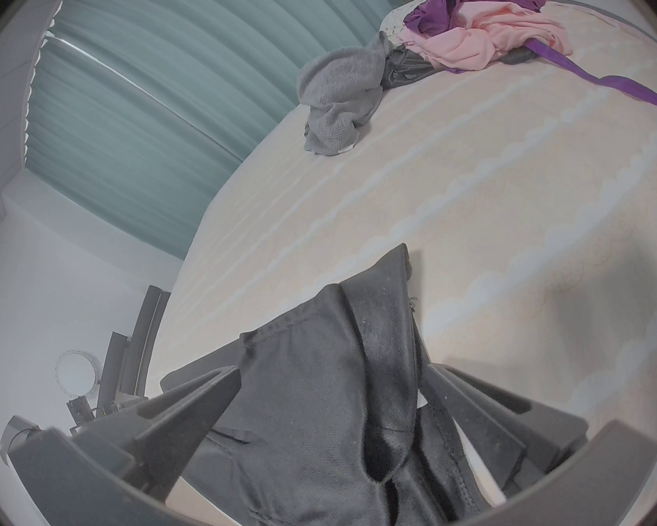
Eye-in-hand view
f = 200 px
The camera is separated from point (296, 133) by five hundred fifty-seven millimetres.
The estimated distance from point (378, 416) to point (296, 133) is six hundred seventy-eight millimetres.
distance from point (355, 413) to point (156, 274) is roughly two thousand seven hundred twenty-four millimetres
